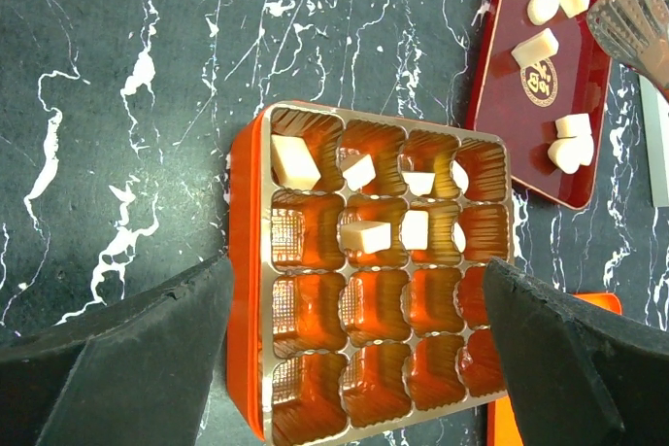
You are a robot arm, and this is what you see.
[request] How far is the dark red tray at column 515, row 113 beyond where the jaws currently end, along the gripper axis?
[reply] 9.5 inches
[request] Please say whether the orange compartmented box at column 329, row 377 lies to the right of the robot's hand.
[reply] no
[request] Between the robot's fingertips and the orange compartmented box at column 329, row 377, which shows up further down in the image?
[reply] the orange compartmented box at column 329, row 377
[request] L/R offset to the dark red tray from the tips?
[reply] right: 5.7 inches
